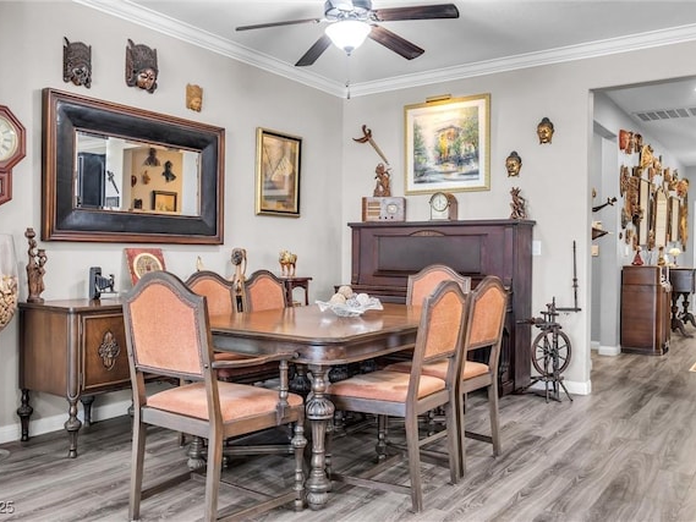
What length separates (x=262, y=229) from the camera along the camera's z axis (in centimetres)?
535

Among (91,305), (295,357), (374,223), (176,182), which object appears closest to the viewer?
(295,357)

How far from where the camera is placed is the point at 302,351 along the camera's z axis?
2.62 m

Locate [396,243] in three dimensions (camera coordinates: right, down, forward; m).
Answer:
(0.43, -0.15, 5.58)

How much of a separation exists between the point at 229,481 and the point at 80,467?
0.81 meters

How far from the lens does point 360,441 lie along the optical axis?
3.71m

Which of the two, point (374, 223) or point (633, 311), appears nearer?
point (374, 223)

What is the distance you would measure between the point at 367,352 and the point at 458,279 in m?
1.52

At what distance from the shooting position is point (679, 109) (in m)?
7.04

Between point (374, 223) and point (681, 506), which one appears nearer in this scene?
point (681, 506)

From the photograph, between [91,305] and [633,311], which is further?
[633,311]

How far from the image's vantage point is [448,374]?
3.02m

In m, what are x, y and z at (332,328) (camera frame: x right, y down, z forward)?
(-0.07, 0.30, 2.89)

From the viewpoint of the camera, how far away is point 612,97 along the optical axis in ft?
21.1

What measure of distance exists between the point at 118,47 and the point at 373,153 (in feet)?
8.77

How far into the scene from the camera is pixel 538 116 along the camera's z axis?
17.3ft

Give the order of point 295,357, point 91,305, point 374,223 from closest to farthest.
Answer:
point 295,357, point 91,305, point 374,223

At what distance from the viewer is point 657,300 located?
7.02m

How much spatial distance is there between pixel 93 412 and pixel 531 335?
332 cm

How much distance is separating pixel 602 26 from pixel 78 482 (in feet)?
14.5

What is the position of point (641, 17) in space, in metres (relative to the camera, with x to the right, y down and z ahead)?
(2.02, -1.67, 4.44)

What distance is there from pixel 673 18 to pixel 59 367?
4.53 meters

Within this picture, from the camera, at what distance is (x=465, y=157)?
5.61 metres
